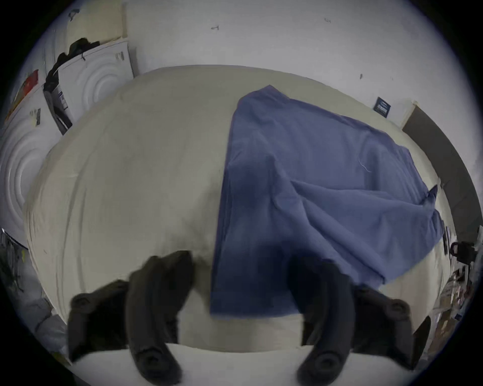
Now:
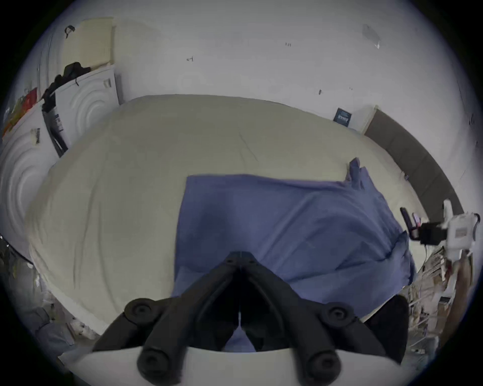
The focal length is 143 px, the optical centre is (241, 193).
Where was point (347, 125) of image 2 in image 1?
[386, 117]
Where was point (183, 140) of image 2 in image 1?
[214, 100]
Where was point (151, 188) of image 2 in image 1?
[159, 169]
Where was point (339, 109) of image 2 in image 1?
[378, 98]
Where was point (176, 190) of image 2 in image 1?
[206, 175]
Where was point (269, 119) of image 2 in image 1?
[317, 94]
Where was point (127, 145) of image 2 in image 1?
[133, 111]
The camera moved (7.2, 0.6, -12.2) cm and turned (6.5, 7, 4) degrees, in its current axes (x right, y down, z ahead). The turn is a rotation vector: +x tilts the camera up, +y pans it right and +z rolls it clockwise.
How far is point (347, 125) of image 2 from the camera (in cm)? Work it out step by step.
Same point in image 1: (386, 117)
Lens distortion: too large to triangulate
Estimated depth ≈ 98.3 cm
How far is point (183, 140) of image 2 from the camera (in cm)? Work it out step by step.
Same point in image 1: (214, 100)
Lens distortion: too large to triangulate
Estimated depth ≈ 36.8 cm
